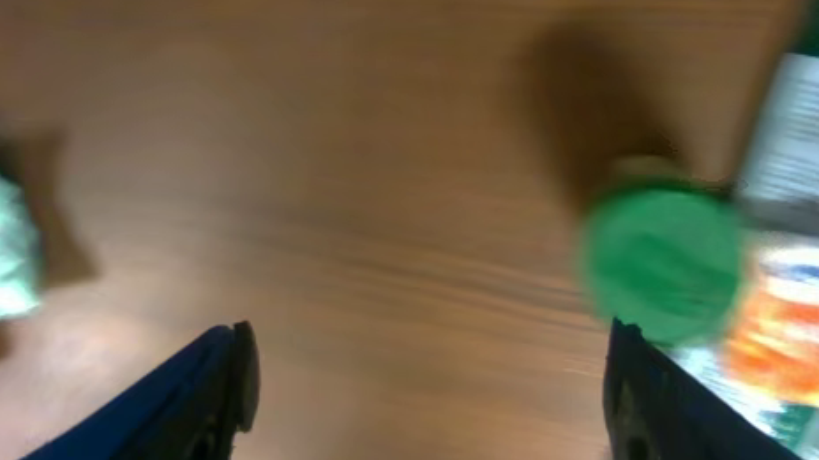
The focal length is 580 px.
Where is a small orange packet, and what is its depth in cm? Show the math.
Position in the image: (798, 341)
Opposite edges: (788, 401), (815, 241)
Apparent size = sqrt((815 - 788)^2 + (401 - 241)^2) = 162 px
Actual size: about 8.0 cm
Distance from the camera = focal length * actual size / apparent size = 580 * 8.0 / 162 = 28.6 cm
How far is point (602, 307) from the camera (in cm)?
23.7
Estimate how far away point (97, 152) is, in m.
0.397
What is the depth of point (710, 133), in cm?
29.2
